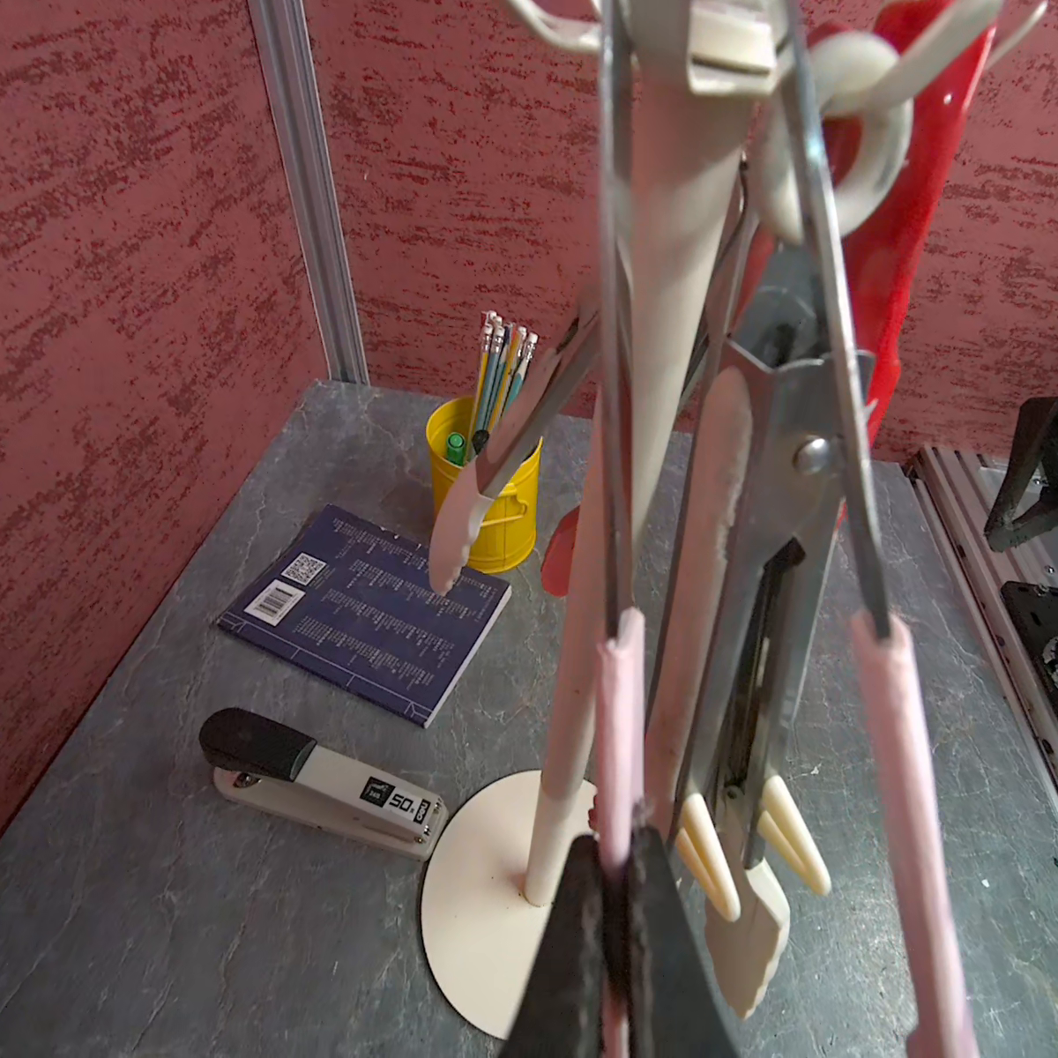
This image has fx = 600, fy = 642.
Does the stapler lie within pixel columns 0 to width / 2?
Yes

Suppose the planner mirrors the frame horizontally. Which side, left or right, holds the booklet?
Right

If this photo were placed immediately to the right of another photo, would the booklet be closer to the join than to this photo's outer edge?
Yes

